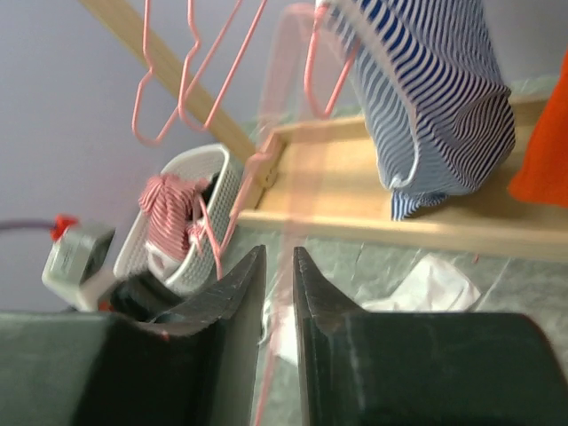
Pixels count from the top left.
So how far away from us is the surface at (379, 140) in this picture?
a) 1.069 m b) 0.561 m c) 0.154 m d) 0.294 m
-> d
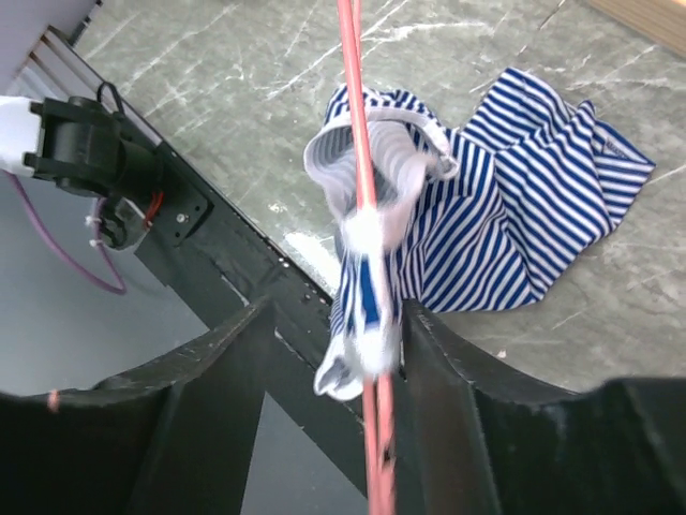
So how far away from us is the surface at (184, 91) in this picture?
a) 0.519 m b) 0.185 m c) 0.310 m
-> a
